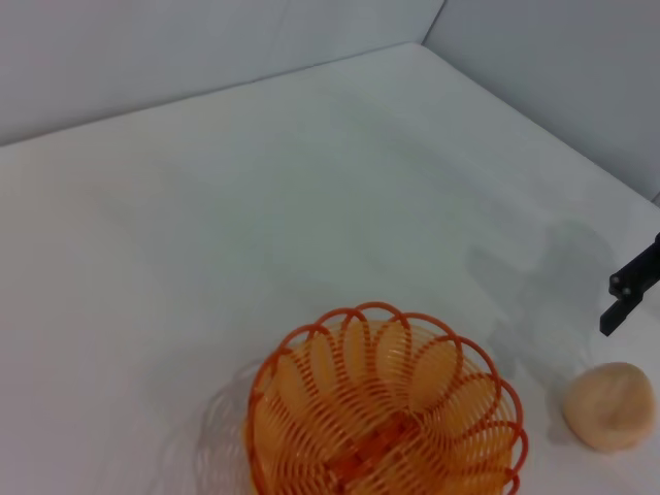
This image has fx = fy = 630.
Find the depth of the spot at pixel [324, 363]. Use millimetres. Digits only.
373
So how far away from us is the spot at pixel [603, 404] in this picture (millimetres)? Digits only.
416
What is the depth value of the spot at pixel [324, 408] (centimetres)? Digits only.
36.3
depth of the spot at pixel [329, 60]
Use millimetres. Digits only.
716
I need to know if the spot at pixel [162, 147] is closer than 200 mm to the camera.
no
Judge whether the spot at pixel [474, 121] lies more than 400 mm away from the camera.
yes
